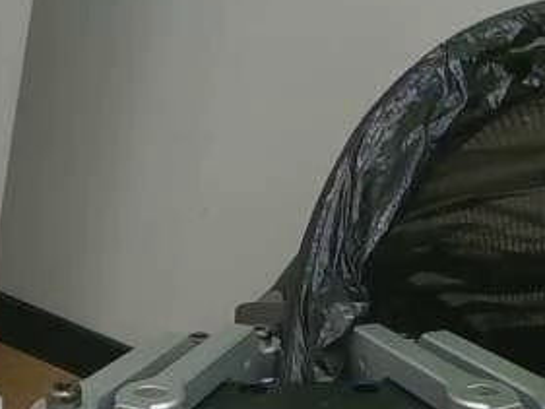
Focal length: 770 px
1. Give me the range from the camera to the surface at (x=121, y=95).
Depth: 74.9 cm.
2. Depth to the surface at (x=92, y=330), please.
Around 84.4 cm.
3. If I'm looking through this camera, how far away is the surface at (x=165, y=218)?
Maybe 77.5 cm.
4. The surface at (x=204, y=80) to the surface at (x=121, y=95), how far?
About 9.2 cm, straight-line.
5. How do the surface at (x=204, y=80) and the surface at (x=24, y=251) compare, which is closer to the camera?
The surface at (x=204, y=80), it seems.
